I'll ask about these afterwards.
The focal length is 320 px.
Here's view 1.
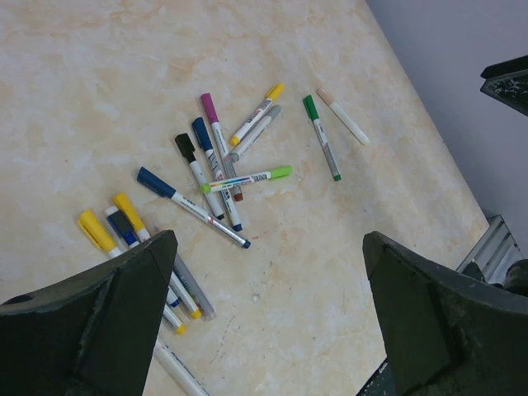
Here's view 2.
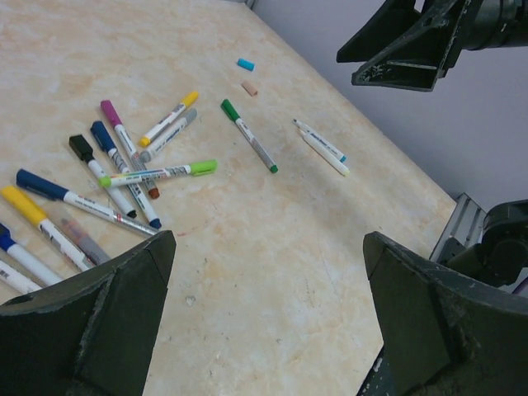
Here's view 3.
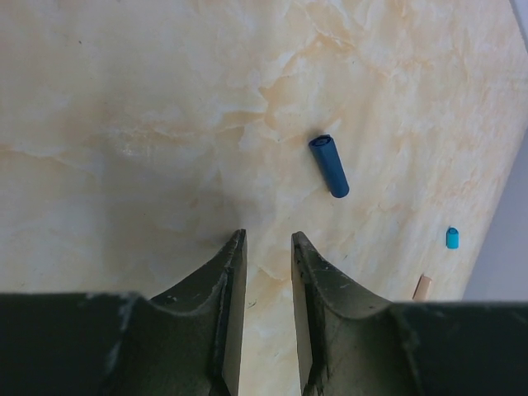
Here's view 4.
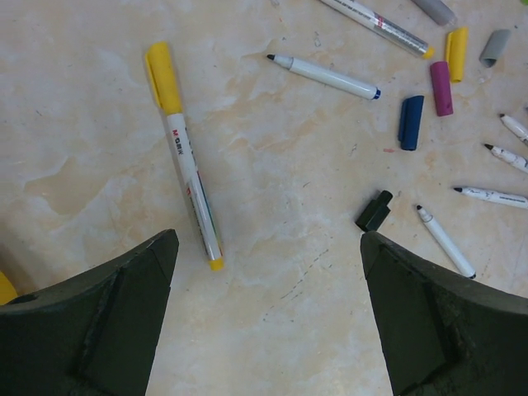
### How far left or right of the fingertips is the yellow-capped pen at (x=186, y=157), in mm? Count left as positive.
51

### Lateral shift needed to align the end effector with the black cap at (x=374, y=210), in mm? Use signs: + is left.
-76

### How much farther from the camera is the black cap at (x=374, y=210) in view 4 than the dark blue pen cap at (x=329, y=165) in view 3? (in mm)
64

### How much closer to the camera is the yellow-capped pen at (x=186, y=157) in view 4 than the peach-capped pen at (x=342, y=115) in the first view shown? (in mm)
340

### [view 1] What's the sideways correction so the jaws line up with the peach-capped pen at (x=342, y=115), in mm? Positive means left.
-119

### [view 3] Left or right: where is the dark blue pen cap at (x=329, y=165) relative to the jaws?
right

